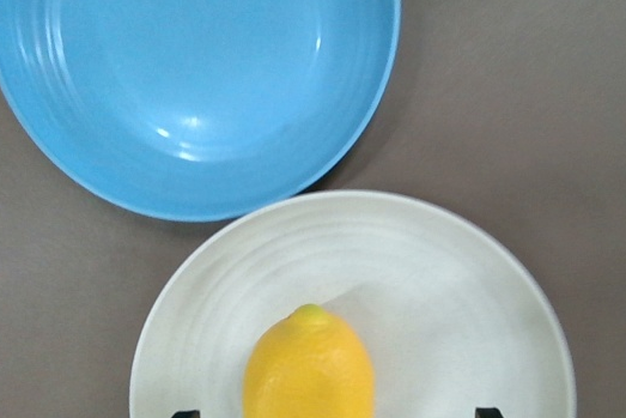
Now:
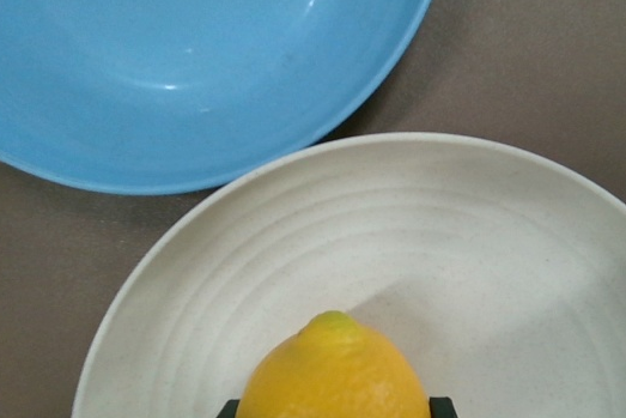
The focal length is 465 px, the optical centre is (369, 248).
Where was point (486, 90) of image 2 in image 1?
[422, 154]
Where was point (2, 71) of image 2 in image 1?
[94, 132]
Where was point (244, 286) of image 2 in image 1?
[248, 282]
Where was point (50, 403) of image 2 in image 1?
[110, 356]
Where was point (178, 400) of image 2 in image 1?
[200, 357]
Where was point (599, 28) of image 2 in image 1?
[502, 115]
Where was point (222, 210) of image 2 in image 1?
[236, 233]
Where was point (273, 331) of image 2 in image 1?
[266, 313]
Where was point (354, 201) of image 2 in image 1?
[324, 230]
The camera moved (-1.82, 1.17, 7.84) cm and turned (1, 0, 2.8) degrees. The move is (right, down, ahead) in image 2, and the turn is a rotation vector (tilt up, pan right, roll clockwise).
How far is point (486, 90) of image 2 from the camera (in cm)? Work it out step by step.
In image 1: (422, 154)
Lens distortion: small
Corrected for the turn = (422, 154) rotated by (-1, 0, -2.8) degrees = (417, 160)
Disparity in y = 160 - 90 = 70 px
Pixels from centre = 160 - 248 = -88 px
Depth = (focal length · move down - pixels from centre · move ahead) / disparity = (465 · 1.17 - (-88) · 7.84) / 70 = (544.05 - (-689.92)) / 70 = 1233.97 / 70 = 17.6 cm
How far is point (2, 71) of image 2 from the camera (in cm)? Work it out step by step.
In image 1: (94, 132)
Lens distortion: small
Corrected for the turn = (94, 132) rotated by (-1, 0, -2.8) degrees = (90, 154)
Disparity in x = 90 - 2 = 88 px
Pixels from centre = 90 - 369 = -279 px
Depth = (focal length · move right - pixels from centre · move ahead) / disparity = (465 · (-1.82) - (-279) · 7.84) / 88 = (-846.3 - (-2187.36)) / 88 = 1341.06 / 88 = 15.2 cm
